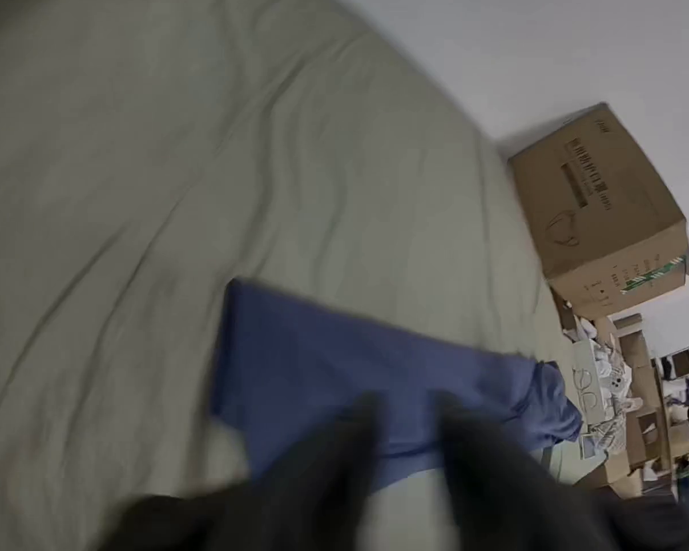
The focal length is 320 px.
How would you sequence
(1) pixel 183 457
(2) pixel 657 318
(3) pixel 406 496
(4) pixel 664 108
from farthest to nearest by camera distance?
(2) pixel 657 318
(4) pixel 664 108
(3) pixel 406 496
(1) pixel 183 457

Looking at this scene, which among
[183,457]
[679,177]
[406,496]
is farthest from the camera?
[679,177]

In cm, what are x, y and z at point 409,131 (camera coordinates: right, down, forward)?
(11.4, -27.2, 56.3)

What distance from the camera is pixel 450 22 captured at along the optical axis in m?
0.754

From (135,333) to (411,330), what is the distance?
0.282 m

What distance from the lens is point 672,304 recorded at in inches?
71.45

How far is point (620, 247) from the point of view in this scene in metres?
0.703

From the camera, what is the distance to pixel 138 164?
223 millimetres

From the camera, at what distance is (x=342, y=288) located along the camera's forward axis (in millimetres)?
321

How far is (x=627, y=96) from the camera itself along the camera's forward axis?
0.780m

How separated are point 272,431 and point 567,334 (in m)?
0.994

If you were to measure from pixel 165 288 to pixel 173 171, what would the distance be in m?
0.099

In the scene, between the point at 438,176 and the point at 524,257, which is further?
the point at 524,257

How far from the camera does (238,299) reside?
0.808 ft

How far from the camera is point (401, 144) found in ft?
1.703

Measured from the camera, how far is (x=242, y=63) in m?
0.335

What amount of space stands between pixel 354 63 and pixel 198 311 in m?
0.532

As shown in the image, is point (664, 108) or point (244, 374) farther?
point (664, 108)

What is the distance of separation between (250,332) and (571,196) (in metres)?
1.095

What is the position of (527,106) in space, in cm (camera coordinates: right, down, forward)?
(65.4, -63.2, 95.7)

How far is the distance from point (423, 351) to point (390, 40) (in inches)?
32.42

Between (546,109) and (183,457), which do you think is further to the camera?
(546,109)

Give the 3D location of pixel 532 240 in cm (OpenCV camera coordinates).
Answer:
(62.6, -11.7, 96.1)
